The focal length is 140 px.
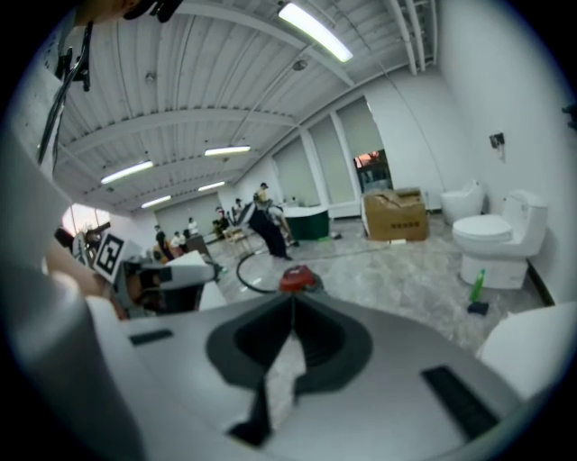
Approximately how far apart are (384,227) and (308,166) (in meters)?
2.740

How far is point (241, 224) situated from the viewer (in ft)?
6.262

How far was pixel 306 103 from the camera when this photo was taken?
2434 millimetres

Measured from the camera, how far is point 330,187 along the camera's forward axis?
3396 millimetres

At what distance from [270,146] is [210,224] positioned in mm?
4710

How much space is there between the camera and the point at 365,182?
8.931 feet

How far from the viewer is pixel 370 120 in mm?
2064

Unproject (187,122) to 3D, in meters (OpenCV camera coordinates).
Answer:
(-1.956, -1.945, 1.777)

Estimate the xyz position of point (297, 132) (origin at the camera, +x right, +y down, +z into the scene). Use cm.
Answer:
(16.6, -262.5, 333.8)

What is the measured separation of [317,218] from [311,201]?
170.8 centimetres

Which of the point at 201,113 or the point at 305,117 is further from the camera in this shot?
the point at 305,117

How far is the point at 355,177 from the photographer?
2787mm

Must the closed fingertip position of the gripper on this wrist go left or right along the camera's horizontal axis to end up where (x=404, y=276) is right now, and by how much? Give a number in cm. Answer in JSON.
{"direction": "right", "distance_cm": 99.2}

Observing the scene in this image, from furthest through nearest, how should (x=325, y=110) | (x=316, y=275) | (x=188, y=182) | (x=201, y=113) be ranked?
(x=188, y=182)
(x=325, y=110)
(x=201, y=113)
(x=316, y=275)

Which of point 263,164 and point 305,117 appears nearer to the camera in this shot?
point 305,117

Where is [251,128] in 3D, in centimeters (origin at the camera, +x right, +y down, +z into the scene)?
(-99.9, -246.8, 288.4)

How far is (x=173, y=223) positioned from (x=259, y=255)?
18.007ft

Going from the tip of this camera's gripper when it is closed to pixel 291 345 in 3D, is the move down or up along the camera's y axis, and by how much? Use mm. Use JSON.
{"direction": "down", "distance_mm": 742}

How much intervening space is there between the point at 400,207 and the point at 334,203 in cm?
213.1

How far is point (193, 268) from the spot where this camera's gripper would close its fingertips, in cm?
13.0

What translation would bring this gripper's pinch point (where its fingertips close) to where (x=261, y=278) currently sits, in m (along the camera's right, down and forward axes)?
(-0.398, 0.646, 1.631)

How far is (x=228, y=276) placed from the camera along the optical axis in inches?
81.80

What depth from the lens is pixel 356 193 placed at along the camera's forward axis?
287.7cm

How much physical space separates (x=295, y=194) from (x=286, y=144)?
64.26 inches

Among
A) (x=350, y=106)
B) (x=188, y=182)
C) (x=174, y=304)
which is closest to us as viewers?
(x=174, y=304)

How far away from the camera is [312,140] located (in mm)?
3240

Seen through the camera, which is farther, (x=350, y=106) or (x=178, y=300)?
(x=350, y=106)
